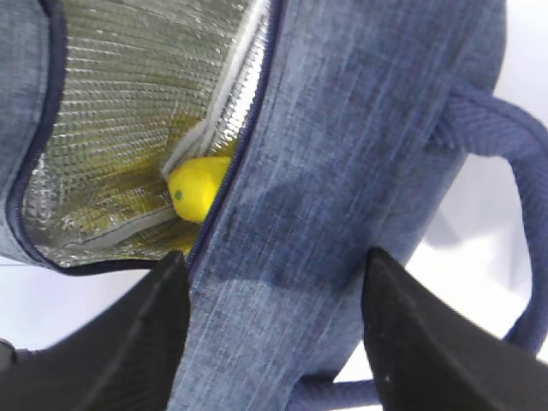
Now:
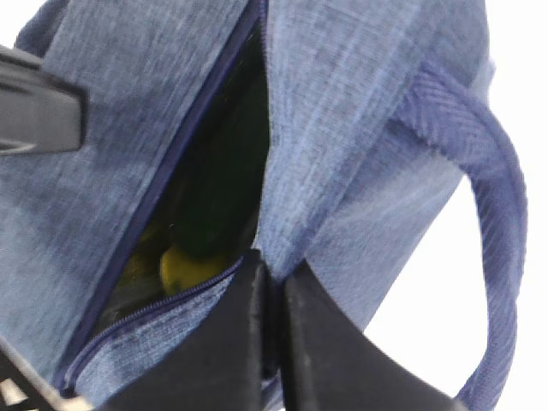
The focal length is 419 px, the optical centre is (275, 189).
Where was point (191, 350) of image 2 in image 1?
on the gripper
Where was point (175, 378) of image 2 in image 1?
on the gripper
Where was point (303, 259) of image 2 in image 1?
on the gripper
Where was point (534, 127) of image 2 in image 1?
out of view
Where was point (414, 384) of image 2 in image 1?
on the gripper
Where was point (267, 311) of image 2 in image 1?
on the gripper
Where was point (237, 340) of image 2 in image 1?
on the gripper
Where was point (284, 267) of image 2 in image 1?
moved
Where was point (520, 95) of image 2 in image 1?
out of view
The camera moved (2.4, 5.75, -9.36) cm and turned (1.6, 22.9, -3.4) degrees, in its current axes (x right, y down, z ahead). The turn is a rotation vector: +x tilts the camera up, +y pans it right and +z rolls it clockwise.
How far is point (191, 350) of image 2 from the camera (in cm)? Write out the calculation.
In image 1: it moves with the camera, so can't triangulate
Estimated depth ~ 7.1 cm
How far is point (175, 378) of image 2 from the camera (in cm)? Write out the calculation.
In image 1: it moves with the camera, so can't triangulate
Estimated depth ~ 6.3 cm
